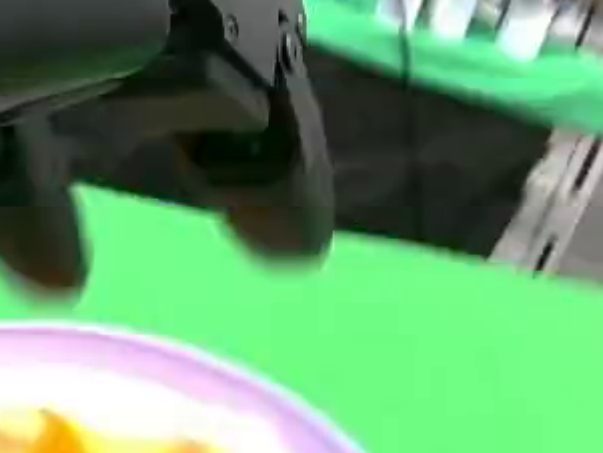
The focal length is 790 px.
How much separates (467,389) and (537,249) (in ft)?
2.141

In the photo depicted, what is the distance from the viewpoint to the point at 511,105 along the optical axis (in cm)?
90.8

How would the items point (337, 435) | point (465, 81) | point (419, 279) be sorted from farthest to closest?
1. point (465, 81)
2. point (419, 279)
3. point (337, 435)

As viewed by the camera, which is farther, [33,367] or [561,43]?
[561,43]

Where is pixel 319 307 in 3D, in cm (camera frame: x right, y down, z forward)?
(0.8, 4.1, 39.8)

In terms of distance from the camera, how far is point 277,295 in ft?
1.305

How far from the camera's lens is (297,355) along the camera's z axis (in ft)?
1.149

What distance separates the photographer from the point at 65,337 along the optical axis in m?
0.277

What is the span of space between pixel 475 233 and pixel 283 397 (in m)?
0.720

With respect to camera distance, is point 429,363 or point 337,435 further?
point 429,363

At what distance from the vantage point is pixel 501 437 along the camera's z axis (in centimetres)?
33.5

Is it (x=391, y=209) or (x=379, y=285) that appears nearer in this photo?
(x=379, y=285)

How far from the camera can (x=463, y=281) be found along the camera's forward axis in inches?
18.93

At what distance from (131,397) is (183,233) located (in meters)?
0.176

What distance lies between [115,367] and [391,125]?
667mm

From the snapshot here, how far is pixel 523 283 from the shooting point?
1.650 feet

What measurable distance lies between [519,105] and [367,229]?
211 millimetres

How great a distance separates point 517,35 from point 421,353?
66.8 cm

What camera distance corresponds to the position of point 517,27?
0.959 meters

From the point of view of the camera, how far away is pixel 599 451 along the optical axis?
1.136ft

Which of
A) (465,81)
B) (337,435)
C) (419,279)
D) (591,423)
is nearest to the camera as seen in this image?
(337,435)

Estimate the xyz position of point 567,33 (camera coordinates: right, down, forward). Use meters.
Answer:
(0.333, -0.244, 1.071)

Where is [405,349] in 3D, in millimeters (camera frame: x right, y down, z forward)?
(48, 59, 382)
